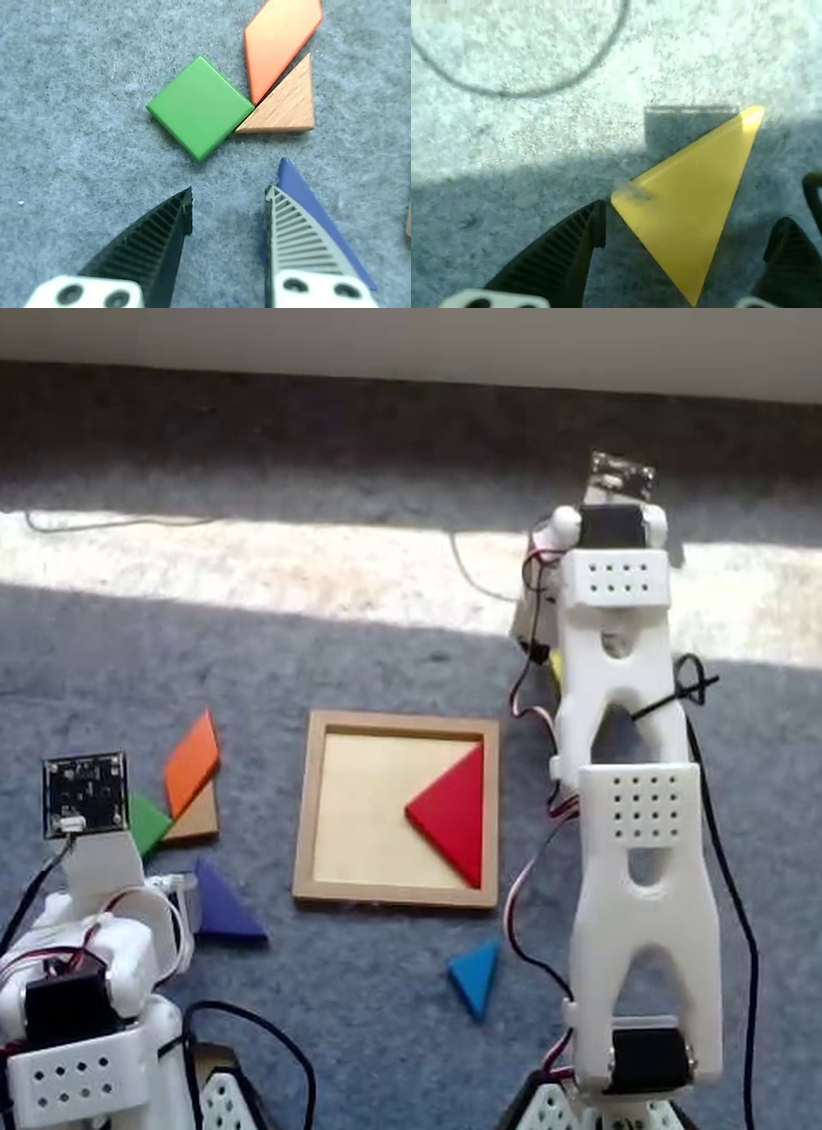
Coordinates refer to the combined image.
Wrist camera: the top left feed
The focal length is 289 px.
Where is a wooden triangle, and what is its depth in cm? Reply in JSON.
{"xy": [285, 106], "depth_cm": 12.7}
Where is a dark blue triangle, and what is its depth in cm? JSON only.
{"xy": [315, 206], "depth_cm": 12.3}
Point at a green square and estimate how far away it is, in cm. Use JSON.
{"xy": [200, 107], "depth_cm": 12.8}
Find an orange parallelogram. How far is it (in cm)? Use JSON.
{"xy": [280, 35], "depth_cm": 12.9}
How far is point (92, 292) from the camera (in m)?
0.07
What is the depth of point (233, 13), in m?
0.14
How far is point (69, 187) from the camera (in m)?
0.14
